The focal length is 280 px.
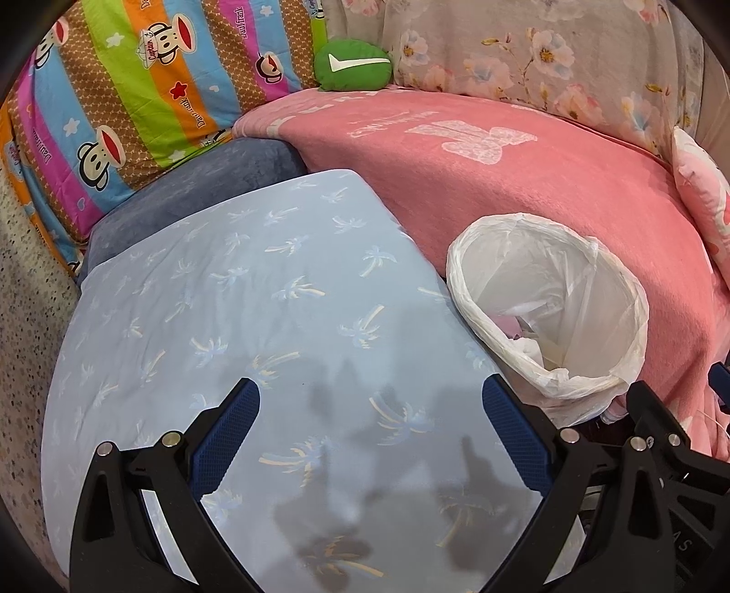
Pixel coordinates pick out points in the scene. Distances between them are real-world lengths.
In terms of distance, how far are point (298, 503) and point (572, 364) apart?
415 mm

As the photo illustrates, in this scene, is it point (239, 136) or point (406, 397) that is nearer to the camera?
point (406, 397)

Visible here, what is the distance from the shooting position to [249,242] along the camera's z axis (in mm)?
368

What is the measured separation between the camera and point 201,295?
1.007ft

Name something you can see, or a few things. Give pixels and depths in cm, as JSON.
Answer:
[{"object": "blue palm-print table", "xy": [255, 310], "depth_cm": 28.3}]

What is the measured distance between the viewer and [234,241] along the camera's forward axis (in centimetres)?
37.6

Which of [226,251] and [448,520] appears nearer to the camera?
[448,520]

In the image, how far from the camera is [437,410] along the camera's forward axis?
0.200 meters

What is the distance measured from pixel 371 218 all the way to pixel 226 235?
0.742ft

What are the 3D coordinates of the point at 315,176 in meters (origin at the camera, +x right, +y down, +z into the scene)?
(-0.106, -0.234, 0.495)

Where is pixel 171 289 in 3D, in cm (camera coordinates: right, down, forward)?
(-28.0, -1.2, 32.2)

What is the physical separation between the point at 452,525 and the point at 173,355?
1.024 ft

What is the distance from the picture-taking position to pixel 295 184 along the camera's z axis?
476mm

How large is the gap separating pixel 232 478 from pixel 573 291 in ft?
1.521

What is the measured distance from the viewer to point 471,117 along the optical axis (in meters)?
0.577

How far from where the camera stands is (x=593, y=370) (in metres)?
0.278

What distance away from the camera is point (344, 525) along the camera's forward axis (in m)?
0.148

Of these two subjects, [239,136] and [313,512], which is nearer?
[313,512]
